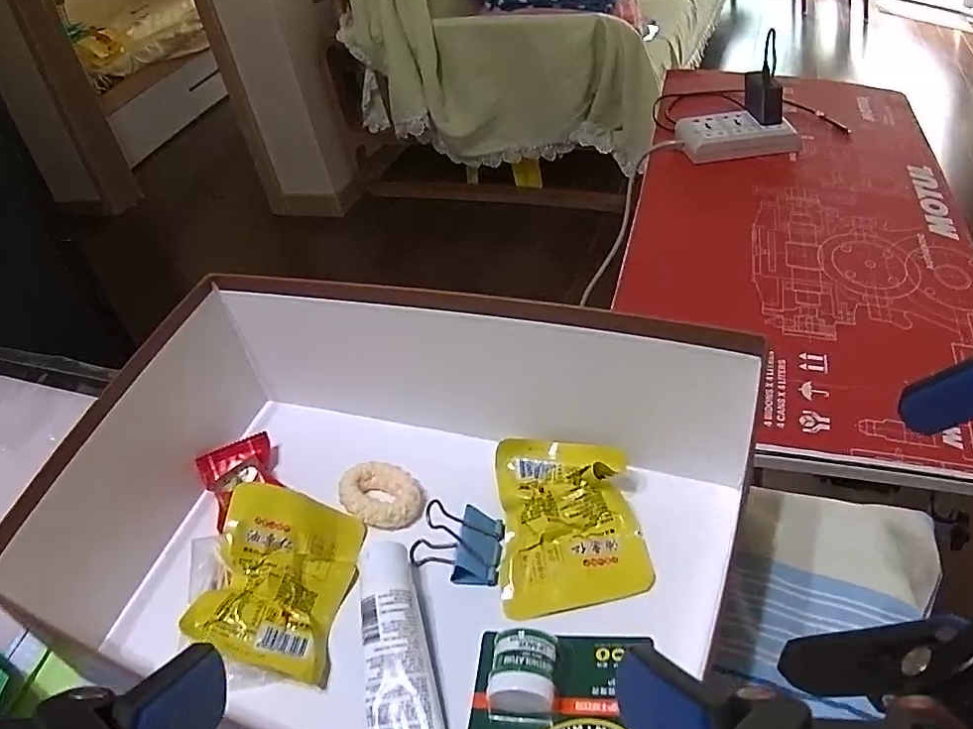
Operator: If you crop this photo from the bottom edge upward, is the blue binder clip the last of the two to be cut away, compared with the power strip?
Robot: No
Operator: If the arm reached for the image centre instead of the brown box at column 119, row 401, which way would it be off from the brown box at column 119, row 401, left or right?
Robot: Right
Operator: If I crop a thin strip at a time from the left side, which of the blue binder clip or the power strip stays in the picture longer?
Robot: The power strip
Operator: If the camera image is displayed rotated a half-turn, which side, right or left, would the small red packet at column 235, row 462 be on relative to the power strip?
Robot: Right
Operator: As the camera sees it, on which side, left or right, is the yellow snack pouch free to be touched without a sideways swipe also catching the green-and-yellow carded balm pack?
Robot: Left
Operator: Listing them right to left as the camera sees them, which should I name first, the green-and-yellow carded balm pack or the yellow snack pouch?
Robot: The green-and-yellow carded balm pack
